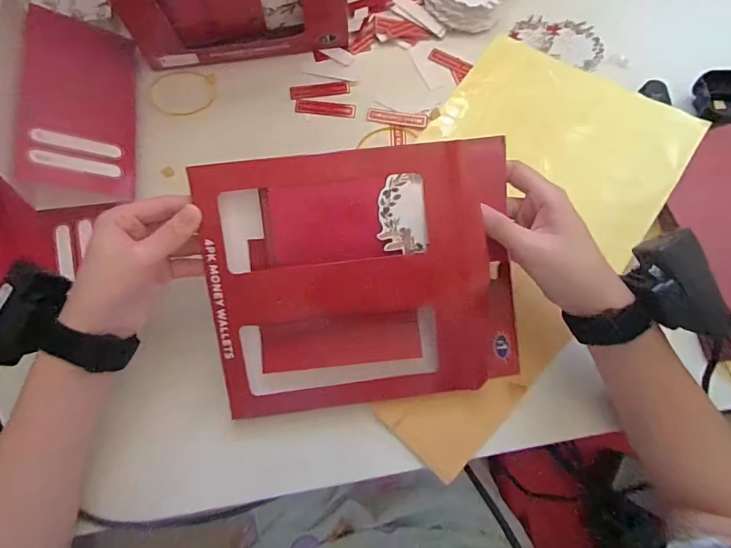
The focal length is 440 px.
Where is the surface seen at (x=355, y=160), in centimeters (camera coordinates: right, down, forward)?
(-0.8, -8.6, 33.1)

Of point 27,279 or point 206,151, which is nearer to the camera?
point 27,279

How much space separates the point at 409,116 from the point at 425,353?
23.9 cm

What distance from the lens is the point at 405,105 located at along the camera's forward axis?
1.443 feet

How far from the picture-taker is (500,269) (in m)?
0.357

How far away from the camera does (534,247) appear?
0.996ft

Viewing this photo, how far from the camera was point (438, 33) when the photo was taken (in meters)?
0.461

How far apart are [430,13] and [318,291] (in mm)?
329

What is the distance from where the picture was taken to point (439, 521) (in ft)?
1.516

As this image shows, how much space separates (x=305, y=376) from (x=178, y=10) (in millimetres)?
339

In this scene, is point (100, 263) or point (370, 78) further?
point (370, 78)

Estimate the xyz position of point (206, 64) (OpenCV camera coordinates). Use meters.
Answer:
(-0.160, -0.211, 0.439)

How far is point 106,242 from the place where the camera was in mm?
299

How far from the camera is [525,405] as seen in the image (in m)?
0.369

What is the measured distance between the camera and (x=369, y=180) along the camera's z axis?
0.334 metres

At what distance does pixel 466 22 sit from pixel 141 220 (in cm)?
37.5

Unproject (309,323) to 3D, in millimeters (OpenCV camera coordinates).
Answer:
(-44, 39, 345)

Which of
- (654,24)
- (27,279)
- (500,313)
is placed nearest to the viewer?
(27,279)

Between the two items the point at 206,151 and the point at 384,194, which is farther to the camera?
the point at 206,151

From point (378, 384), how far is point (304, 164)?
0.181 meters

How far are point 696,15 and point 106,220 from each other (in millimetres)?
665

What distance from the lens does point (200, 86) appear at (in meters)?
0.435

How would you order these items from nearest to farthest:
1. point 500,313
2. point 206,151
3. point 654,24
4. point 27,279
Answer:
point 27,279 → point 500,313 → point 206,151 → point 654,24
